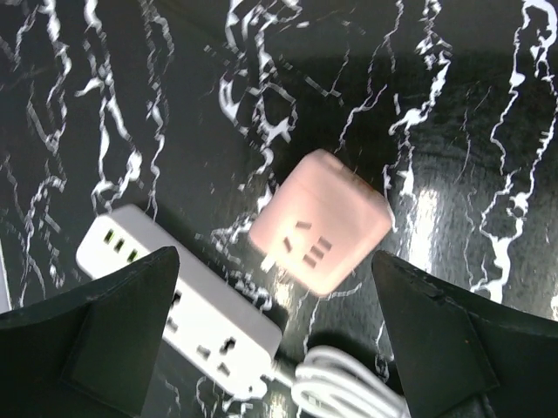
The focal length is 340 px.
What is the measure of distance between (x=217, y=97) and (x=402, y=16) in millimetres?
121

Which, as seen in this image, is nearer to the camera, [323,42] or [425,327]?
[425,327]

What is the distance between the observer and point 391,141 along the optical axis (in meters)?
0.208

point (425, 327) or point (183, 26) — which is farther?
point (183, 26)

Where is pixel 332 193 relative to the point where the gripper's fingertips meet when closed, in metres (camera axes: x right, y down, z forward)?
(0.028, -0.028, 0.019)

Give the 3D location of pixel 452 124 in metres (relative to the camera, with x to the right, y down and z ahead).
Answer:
(0.101, -0.051, 0.198)

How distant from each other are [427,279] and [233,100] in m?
0.170

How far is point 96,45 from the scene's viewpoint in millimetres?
235

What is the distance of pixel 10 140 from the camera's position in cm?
27.1

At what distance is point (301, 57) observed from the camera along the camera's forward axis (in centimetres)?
20.7

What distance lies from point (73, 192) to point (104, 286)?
21.3 cm

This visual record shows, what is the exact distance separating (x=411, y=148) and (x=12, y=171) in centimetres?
31.0

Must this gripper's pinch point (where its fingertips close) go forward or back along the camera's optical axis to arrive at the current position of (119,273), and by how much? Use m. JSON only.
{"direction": "back", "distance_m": 0.044}

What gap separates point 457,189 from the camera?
0.675 ft

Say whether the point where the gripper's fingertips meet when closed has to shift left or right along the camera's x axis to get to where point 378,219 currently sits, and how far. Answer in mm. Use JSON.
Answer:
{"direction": "right", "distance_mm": 51}

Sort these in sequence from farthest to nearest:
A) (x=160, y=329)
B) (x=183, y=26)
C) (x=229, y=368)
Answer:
(x=229, y=368), (x=183, y=26), (x=160, y=329)

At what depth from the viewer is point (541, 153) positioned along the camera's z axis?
0.191 meters

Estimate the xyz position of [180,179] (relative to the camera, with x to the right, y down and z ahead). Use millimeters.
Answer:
(-72, -23, 246)

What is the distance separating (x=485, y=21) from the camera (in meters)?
0.182

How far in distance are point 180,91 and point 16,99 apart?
14.0 centimetres

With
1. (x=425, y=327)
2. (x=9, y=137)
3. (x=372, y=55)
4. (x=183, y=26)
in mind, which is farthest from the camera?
(x=9, y=137)

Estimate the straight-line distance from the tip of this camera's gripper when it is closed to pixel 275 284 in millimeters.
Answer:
105

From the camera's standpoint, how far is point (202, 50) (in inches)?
8.65

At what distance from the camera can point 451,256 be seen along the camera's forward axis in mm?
216

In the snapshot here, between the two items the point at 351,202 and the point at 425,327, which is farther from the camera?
the point at 351,202

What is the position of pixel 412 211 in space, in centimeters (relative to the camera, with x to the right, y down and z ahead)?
(8.4, -0.1, 21.5)

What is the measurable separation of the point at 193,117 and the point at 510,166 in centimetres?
20.0
